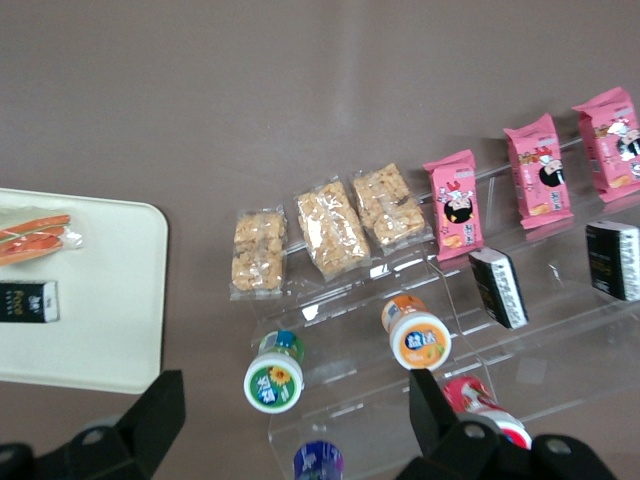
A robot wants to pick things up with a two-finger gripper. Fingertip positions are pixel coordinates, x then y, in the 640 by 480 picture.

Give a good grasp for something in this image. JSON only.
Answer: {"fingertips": [[226, 252], [294, 253]]}

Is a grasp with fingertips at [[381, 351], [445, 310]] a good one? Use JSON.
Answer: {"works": true}

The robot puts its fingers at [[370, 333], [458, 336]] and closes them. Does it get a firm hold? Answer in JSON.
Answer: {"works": true}

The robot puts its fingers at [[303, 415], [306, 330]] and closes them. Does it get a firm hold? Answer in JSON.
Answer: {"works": false, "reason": "slips"}

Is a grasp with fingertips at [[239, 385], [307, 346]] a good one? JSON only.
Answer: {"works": true}

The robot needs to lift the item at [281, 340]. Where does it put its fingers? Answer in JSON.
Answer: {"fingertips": [[241, 360], [313, 381]]}

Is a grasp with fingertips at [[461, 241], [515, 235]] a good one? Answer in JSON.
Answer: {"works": false, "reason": "slips"}

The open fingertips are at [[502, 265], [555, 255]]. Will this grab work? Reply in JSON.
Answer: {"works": false, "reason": "finger_hits_object"}

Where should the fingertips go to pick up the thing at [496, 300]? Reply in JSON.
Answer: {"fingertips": [[468, 290], [521, 281]]}

